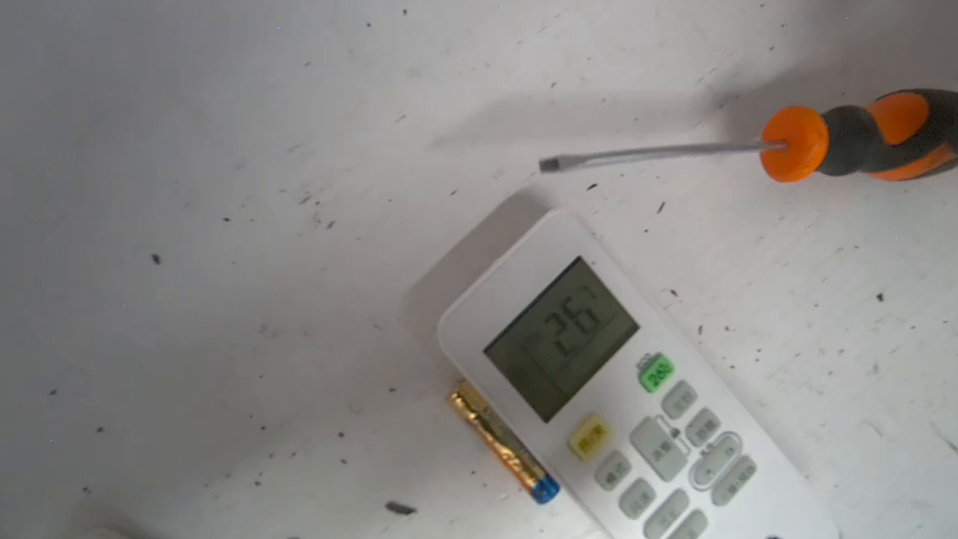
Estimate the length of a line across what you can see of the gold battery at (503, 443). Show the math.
True size: about 4.2 cm
Endpoints: (455, 389), (552, 498)
Apparent size = sqrt((552 - 455)^2 + (498 - 389)^2) = 146 px
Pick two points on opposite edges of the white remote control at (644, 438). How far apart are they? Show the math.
True size: about 5.3 cm
Endpoints: (577, 499), (717, 375)
Apparent size = sqrt((717 - 577)^2 + (499 - 375)^2) = 187 px
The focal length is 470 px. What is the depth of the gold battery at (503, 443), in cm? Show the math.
Depth = focal length * true size / apparent size = 470 * 4.2 / 146 = 13.5 cm
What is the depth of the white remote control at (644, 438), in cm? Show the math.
Depth = focal length * true size / apparent size = 470 * 5.3 / 187 = 13.3 cm
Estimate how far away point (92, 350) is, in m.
0.136
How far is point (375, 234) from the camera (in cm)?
14.5
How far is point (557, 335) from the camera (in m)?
0.135
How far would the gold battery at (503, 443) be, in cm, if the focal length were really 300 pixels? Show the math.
Depth = focal length * true size / apparent size = 300 * 4.2 / 146 = 8.6 cm
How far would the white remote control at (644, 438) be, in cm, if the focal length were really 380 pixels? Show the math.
Depth = focal length * true size / apparent size = 380 * 5.3 / 187 = 10.8 cm
